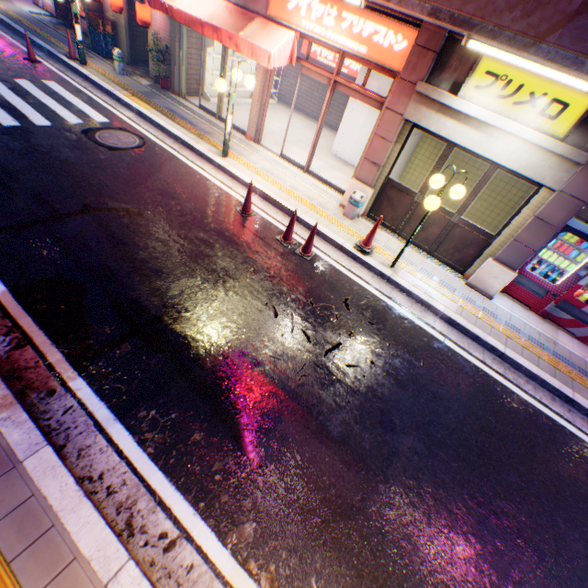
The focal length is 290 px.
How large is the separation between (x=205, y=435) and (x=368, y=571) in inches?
90.6

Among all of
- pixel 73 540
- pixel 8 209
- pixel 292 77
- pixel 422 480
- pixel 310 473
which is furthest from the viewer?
pixel 292 77

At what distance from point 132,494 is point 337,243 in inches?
237

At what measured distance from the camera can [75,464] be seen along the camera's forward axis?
3.07 metres

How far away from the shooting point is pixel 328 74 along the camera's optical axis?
7.90 m

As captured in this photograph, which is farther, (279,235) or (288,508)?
(279,235)

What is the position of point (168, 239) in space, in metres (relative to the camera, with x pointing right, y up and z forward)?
(-2.52, 1.10, 5.91)

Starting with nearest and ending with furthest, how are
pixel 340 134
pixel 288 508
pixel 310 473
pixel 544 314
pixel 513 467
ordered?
pixel 288 508 → pixel 310 473 → pixel 513 467 → pixel 544 314 → pixel 340 134

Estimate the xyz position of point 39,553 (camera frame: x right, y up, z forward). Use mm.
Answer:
(-2129, -2167, 2455)

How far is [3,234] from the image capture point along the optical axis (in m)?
4.86

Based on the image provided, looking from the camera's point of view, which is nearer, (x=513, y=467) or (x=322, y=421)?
(x=322, y=421)

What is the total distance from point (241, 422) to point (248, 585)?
1542 millimetres

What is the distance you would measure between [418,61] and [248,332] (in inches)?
259

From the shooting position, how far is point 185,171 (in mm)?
7988

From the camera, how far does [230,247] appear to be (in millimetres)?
6270

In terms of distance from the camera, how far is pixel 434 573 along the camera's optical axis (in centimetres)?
329

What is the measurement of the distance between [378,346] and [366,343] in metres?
0.26

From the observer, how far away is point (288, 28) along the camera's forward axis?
299 inches

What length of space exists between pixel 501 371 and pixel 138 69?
16822 mm

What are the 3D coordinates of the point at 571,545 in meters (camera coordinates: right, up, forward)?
(3.71, -3.36, 3.93)

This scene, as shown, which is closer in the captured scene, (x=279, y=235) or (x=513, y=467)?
(x=513, y=467)

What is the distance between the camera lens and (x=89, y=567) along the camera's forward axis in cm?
248

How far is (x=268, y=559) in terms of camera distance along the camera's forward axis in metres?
2.99
